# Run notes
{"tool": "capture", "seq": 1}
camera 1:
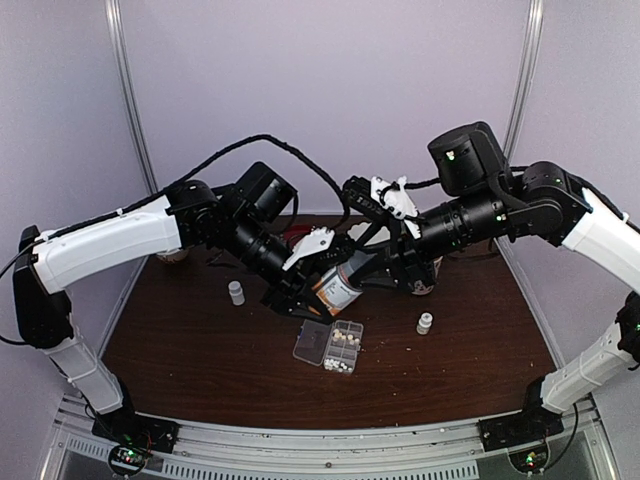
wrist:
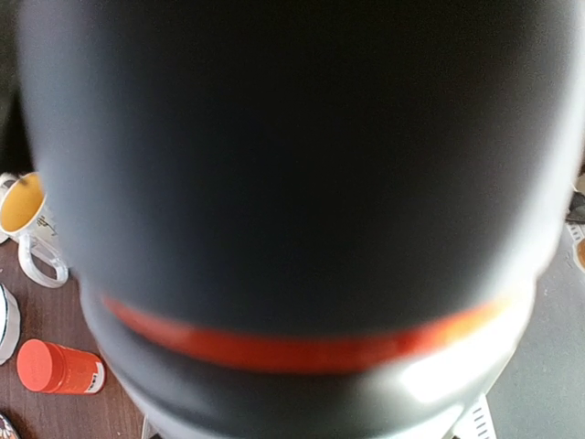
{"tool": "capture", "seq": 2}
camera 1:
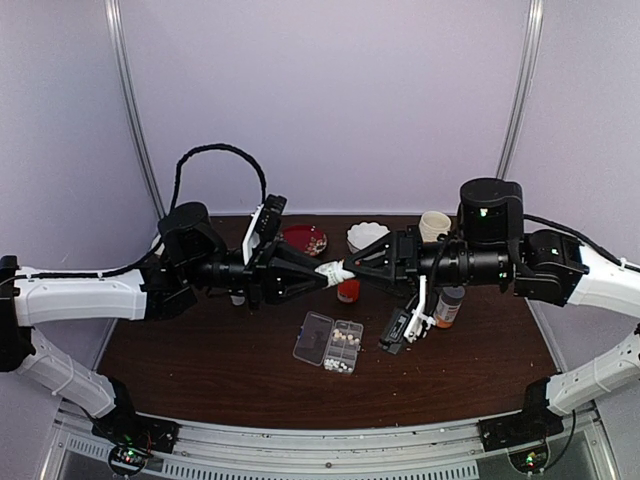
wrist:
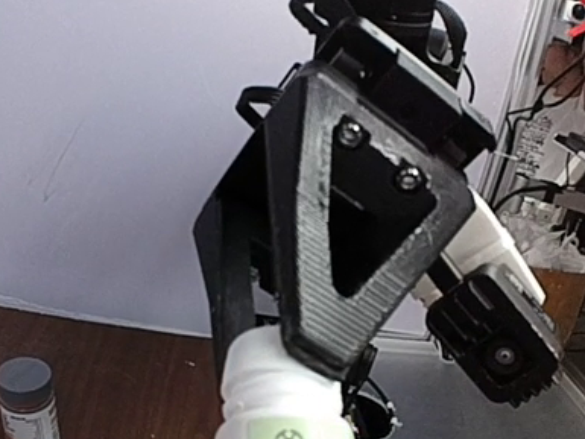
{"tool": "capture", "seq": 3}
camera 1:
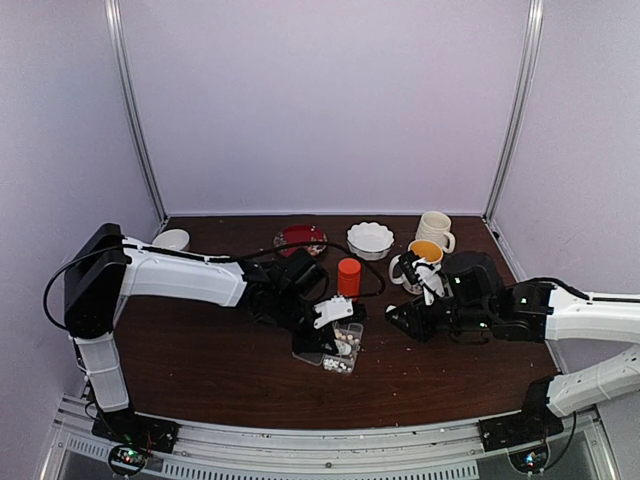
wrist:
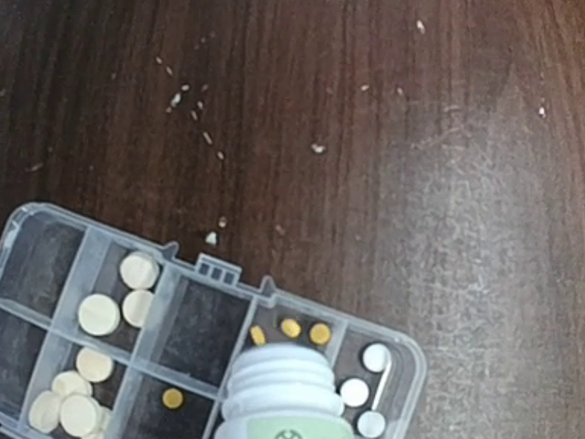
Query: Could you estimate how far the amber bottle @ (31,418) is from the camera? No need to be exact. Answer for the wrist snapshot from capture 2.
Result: ~38 cm
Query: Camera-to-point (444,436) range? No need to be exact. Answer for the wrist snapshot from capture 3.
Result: ~14 cm
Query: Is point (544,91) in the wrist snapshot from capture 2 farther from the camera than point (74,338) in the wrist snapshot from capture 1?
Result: Yes
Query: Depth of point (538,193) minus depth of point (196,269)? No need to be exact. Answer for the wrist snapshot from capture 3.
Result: ~3 cm
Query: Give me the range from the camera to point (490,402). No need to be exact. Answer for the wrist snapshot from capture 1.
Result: ~30 cm
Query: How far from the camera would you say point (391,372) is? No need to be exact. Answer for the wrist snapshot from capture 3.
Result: ~15 cm
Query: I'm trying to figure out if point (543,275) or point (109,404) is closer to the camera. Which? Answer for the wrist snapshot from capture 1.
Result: Point (109,404)
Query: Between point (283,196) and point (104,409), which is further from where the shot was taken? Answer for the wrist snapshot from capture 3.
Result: Point (283,196)
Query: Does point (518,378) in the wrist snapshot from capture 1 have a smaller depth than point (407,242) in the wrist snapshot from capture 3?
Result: No
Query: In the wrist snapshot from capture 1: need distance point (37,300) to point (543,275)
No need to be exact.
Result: ~77 cm
